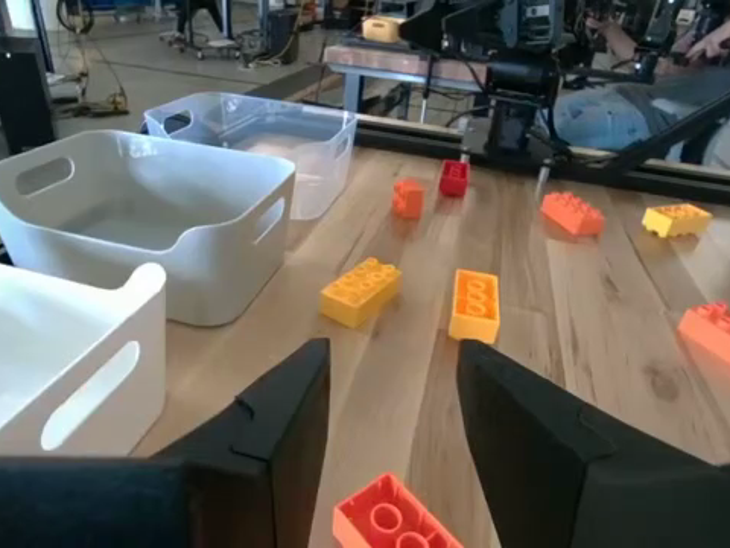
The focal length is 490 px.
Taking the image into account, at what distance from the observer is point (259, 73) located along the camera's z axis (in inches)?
146.37

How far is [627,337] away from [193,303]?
311 millimetres

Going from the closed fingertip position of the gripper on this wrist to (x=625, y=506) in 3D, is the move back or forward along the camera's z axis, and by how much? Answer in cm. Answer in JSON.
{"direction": "back", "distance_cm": 5.6}

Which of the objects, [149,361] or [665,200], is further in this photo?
[665,200]

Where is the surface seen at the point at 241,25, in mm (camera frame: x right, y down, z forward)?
(-1045, -2092, 4125)

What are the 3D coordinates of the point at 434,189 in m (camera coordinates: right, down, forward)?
(0.082, -0.101, 0.592)

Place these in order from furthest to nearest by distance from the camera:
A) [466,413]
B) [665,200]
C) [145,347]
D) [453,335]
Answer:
[665,200] → [453,335] → [145,347] → [466,413]

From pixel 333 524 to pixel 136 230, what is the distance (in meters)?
0.328

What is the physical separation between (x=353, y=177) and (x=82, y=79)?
3.849 m

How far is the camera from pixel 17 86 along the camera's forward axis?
263.3 centimetres

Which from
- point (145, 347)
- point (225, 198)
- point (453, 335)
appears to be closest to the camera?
point (145, 347)

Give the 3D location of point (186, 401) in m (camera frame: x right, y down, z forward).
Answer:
(-0.100, 0.071, 0.274)

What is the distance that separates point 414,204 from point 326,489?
1.085 ft

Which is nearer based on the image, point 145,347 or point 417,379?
point 145,347

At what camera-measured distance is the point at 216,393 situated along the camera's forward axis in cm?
28.2

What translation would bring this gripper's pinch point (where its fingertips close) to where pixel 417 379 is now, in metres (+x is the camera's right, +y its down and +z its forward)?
(0.024, 0.045, 0.196)

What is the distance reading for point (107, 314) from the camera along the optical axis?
10.46 inches

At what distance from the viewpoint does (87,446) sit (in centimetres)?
20.4

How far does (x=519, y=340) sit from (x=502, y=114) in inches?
15.85

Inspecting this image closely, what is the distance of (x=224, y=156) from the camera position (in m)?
0.407

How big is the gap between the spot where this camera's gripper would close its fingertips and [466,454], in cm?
17.5

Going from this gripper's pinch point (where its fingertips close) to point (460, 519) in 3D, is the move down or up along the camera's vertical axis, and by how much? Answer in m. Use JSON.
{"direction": "down", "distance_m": 0.094}

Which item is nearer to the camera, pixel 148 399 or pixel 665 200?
pixel 148 399

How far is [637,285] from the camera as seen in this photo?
1.430 ft

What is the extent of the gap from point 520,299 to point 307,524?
0.346m

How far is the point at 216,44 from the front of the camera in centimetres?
406.7

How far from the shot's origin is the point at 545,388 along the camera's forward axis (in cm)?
8.1
